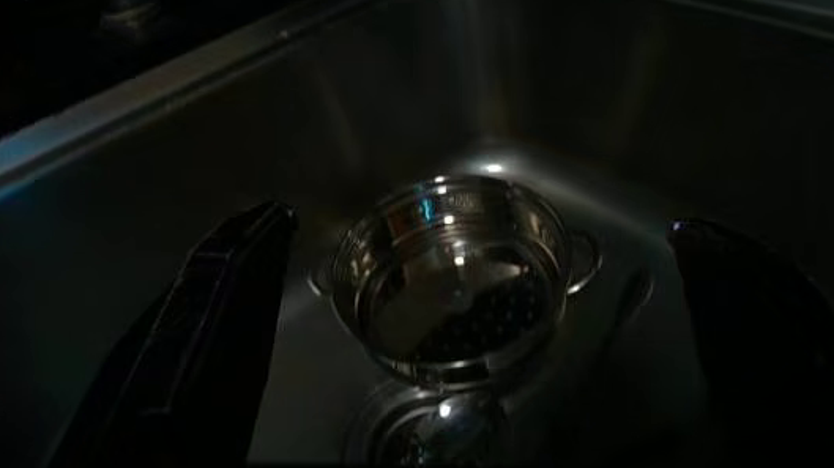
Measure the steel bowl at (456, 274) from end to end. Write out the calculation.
Real size ≈ 16.6 cm
Edges: (382, 365), (528, 189)
Size in the image = √((528 − 382)² + (365 − 189)²) = 229 px
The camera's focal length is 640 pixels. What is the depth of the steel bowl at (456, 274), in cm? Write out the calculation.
Distance = focal length × real size / size in the image = 640 × 16.6 / 229 = 46.4 cm
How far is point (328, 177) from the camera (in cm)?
45.5
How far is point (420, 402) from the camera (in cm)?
42.8
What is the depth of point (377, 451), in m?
0.41
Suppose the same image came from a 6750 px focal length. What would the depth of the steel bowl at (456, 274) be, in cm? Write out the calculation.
Distance = focal length × real size / size in the image = 6750 × 16.6 / 229 = 489.3 cm
